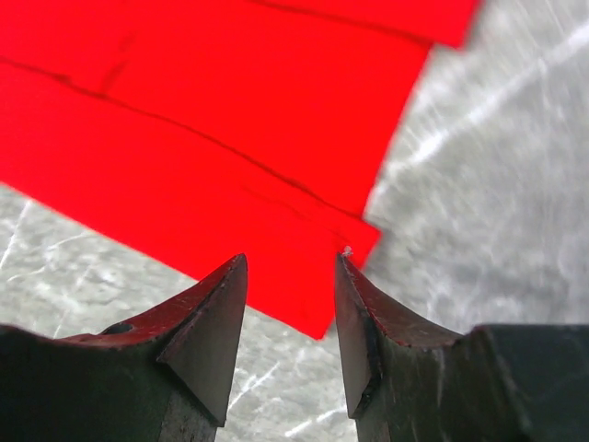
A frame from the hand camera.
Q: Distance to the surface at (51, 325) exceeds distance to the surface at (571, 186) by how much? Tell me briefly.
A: Estimated 115 millimetres.
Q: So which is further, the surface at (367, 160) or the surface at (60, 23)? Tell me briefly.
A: The surface at (60, 23) is the more distant one.
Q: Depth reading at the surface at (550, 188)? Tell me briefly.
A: Somewhere near 195 millimetres.
